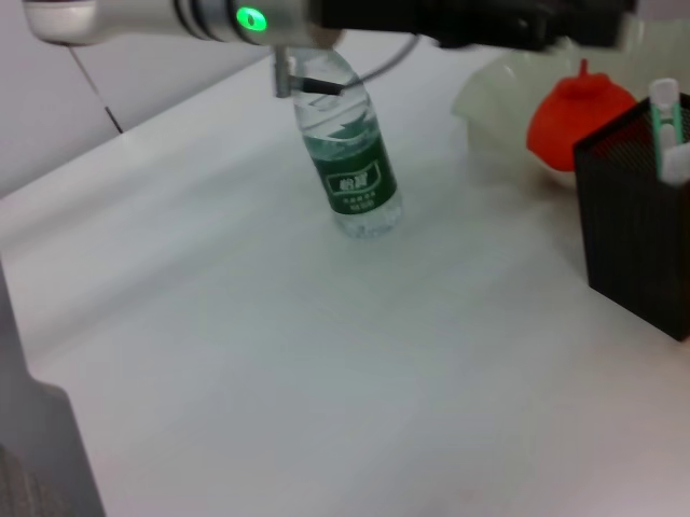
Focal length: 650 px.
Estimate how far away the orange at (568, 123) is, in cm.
46.6
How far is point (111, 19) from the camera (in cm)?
44.6
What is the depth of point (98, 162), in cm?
83.3
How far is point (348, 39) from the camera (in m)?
0.897
